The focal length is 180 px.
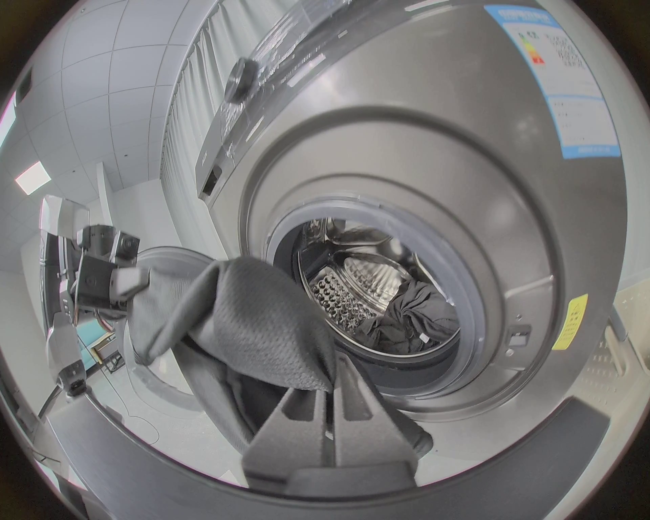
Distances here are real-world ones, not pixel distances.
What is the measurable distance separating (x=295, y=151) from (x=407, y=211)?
124 millimetres

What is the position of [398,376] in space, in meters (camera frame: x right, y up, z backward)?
(0.126, -0.202, -0.253)

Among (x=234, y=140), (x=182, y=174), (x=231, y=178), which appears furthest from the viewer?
(x=182, y=174)

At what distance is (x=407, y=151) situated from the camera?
0.104 metres

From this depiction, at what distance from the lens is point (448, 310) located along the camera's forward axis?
33.0 centimetres

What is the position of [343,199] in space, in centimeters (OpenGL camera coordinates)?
(1.6, 5.4, -15.2)

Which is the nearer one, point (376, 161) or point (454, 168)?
point (454, 168)

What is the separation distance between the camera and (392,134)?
0.337 feet

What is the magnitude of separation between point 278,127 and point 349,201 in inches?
4.14

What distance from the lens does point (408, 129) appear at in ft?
0.308

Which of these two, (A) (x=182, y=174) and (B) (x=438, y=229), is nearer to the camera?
(B) (x=438, y=229)

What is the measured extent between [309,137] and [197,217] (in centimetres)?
229.9

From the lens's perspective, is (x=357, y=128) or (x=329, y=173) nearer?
(x=357, y=128)

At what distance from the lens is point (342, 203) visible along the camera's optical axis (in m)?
0.152

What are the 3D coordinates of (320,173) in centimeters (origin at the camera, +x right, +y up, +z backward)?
(-0.4, 8.2, -15.8)

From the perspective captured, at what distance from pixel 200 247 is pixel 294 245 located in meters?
2.578

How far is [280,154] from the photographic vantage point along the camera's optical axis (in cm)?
17.2

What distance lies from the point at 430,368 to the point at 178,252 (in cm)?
48.9

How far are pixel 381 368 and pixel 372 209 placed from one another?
0.307 metres

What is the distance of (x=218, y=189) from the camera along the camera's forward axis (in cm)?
27.7

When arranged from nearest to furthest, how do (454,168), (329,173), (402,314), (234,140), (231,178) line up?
1. (454,168)
2. (329,173)
3. (234,140)
4. (231,178)
5. (402,314)

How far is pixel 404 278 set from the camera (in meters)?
0.455

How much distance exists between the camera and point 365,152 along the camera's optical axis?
0.405ft
